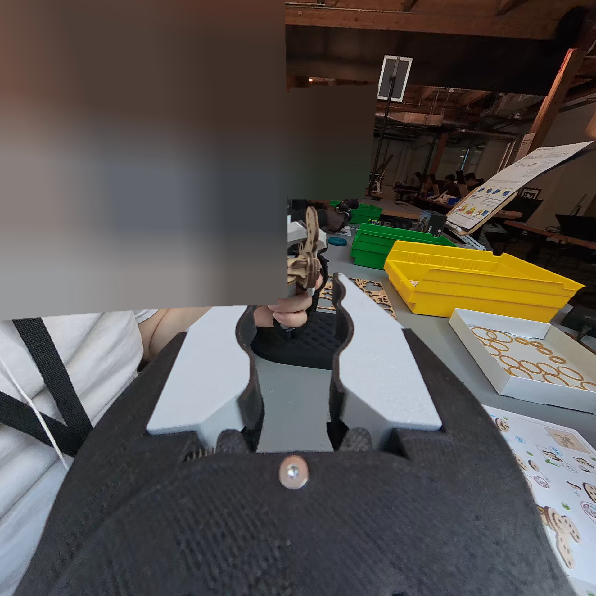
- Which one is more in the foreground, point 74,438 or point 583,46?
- point 74,438
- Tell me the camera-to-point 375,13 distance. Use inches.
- 144.7 inches
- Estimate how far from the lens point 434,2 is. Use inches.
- 138.6 inches
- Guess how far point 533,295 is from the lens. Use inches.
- 18.4 inches
